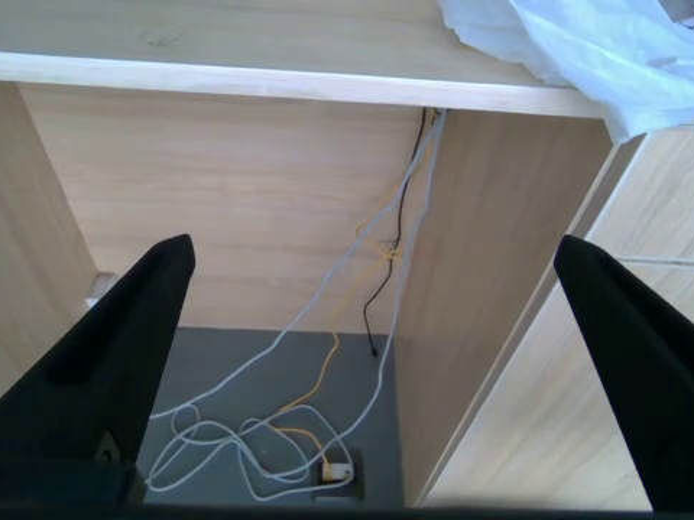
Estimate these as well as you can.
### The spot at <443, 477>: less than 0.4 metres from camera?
no

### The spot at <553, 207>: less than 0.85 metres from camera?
yes

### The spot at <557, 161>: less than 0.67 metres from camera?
yes

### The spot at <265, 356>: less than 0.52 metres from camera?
no

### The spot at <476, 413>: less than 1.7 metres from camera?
yes

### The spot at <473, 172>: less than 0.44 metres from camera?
no

